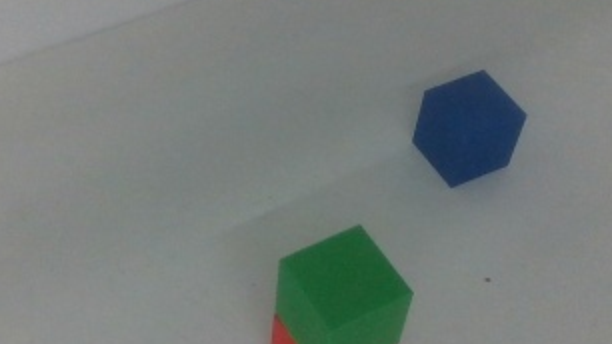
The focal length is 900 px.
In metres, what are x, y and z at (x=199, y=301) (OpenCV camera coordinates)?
(-0.067, 0.081, 0.563)

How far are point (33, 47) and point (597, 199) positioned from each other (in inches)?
17.19

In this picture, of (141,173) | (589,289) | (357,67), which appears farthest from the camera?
(357,67)

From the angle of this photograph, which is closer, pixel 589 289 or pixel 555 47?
pixel 589 289

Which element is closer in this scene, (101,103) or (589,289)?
(589,289)

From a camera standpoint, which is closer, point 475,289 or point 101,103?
point 475,289

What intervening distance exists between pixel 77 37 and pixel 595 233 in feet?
1.38

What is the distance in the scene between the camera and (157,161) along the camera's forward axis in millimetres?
643

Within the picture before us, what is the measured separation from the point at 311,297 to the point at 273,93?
28.2cm

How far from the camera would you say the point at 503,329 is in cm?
56.4

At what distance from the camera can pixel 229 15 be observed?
2.487 ft

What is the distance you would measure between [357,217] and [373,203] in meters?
0.02

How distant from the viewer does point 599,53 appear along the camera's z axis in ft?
2.45

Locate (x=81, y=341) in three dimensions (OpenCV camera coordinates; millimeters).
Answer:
(-136, 102, 537)

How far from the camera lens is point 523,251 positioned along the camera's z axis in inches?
23.89

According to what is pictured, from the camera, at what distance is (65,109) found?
67.0 cm

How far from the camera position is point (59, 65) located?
70.0cm

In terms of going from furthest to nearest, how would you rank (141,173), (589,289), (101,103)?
(101,103) > (141,173) > (589,289)

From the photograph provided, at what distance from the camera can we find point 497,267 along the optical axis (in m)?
0.60

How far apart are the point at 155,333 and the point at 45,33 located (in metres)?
0.28

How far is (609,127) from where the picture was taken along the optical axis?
2.266 ft

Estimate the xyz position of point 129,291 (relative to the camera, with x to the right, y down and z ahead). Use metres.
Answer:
(-0.112, 0.075, 0.565)

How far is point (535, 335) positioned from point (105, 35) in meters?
0.40
